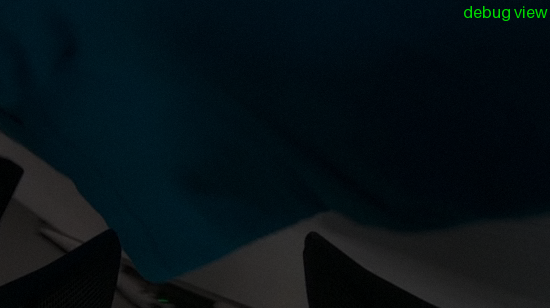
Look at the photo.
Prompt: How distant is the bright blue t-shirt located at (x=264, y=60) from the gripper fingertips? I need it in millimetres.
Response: 69

